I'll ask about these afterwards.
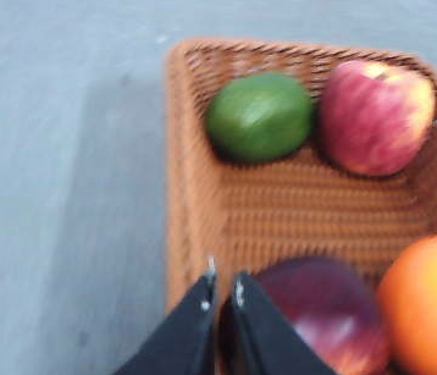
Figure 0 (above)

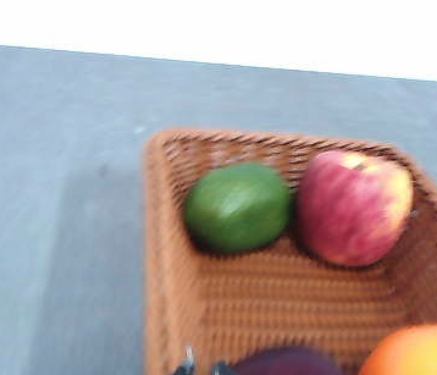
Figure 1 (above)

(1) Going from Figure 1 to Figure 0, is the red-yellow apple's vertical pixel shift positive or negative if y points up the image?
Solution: positive
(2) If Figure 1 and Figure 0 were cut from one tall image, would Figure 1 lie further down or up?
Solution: up
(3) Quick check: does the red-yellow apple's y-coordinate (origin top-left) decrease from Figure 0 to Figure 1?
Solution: no
